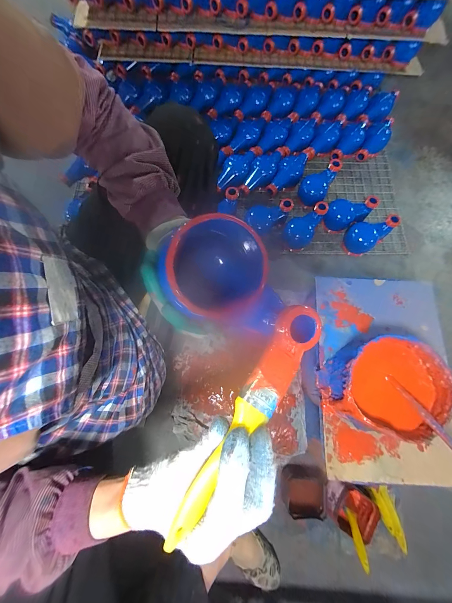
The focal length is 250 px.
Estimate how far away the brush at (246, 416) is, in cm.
19.8
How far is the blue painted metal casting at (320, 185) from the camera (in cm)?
84.6
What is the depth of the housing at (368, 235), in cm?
81.1
